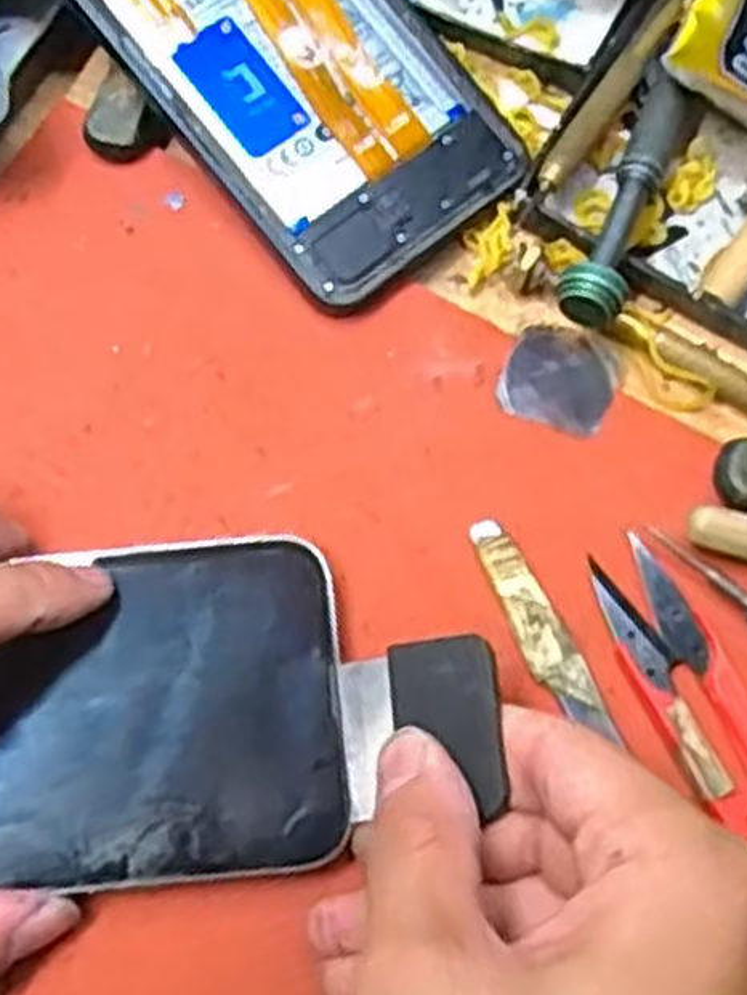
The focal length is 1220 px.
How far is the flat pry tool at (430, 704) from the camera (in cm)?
27.7
